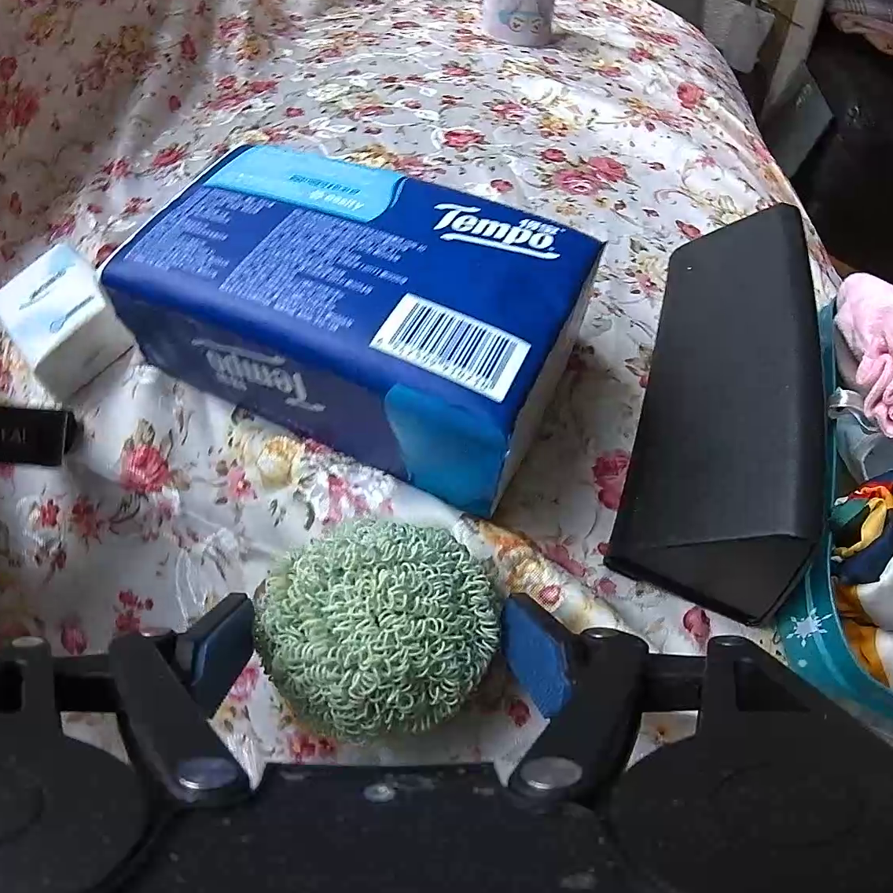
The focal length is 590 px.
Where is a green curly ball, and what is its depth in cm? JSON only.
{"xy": [380, 628], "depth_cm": 11.7}
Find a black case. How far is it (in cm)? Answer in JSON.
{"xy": [729, 417], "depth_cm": 15.9}
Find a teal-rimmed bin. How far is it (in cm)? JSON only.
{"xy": [817, 635], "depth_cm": 14.1}
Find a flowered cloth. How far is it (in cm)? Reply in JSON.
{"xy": [289, 101], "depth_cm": 33.6}
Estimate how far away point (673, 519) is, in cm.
15.6
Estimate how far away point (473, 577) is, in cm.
12.7
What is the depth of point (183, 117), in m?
0.34
